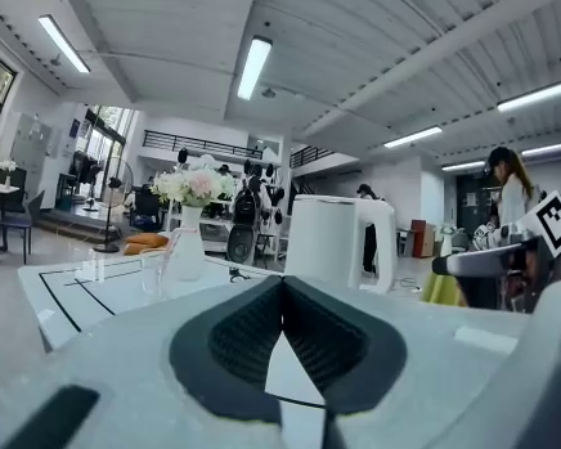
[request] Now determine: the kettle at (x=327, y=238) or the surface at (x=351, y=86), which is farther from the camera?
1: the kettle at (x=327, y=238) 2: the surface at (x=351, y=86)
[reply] 2
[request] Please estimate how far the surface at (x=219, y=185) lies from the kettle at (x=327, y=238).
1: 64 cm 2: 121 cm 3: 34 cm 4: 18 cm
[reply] 3
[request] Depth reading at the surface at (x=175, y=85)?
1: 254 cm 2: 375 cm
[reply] 1
